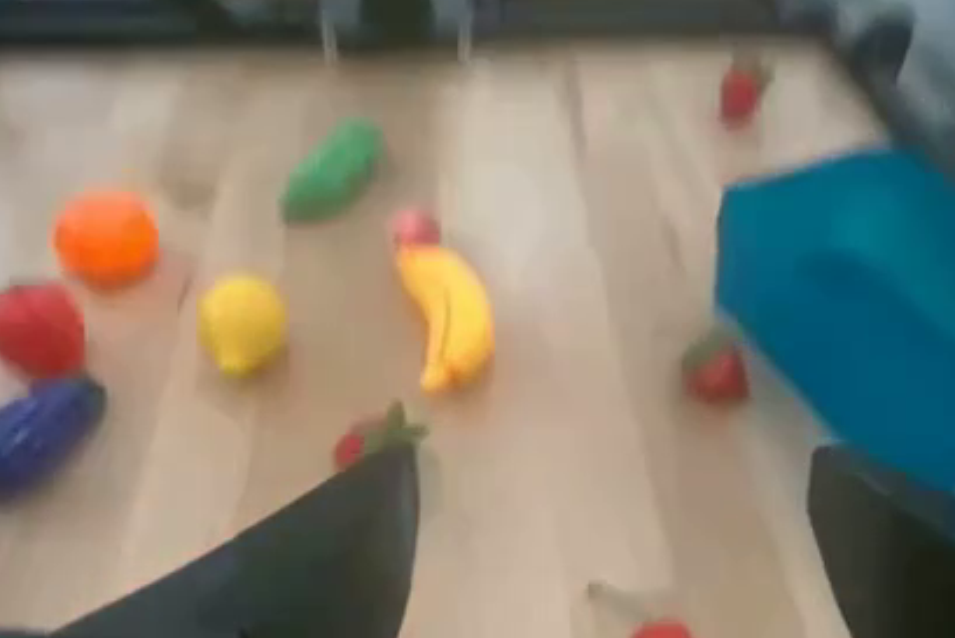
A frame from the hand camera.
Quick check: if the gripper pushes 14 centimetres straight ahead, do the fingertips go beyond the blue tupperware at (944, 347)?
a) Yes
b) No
b)
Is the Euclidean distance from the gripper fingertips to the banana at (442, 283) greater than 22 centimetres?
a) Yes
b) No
a)
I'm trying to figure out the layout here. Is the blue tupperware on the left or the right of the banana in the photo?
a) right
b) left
a)
